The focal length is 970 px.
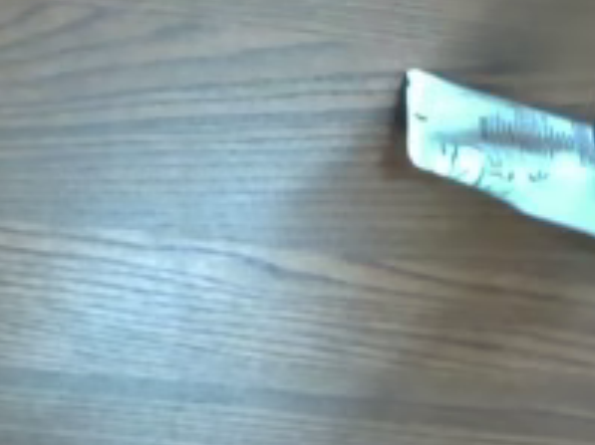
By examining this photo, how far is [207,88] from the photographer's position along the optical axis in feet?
1.72

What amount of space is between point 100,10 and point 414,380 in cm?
25.8

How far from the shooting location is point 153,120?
1.680 feet

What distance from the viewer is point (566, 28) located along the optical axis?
58.6 centimetres

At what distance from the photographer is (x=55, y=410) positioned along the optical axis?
0.48 m

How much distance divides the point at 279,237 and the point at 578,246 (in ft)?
0.56

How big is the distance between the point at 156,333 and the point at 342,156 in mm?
139

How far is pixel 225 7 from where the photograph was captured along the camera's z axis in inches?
20.95

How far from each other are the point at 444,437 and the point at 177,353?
0.15m

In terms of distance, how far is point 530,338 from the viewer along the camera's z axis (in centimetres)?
55.2

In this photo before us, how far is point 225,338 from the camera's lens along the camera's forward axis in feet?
1.67

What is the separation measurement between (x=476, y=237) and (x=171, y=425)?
0.20 metres

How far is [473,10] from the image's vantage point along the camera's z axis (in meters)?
0.57

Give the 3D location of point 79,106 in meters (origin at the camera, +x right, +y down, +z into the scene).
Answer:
(-0.116, -0.062, 0.503)

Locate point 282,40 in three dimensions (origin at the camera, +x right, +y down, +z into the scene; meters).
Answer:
(-0.009, -0.102, 0.538)

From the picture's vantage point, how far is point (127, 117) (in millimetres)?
509

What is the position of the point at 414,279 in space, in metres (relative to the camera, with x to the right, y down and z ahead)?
(0.060, 0.029, 0.539)

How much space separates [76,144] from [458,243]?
0.21m
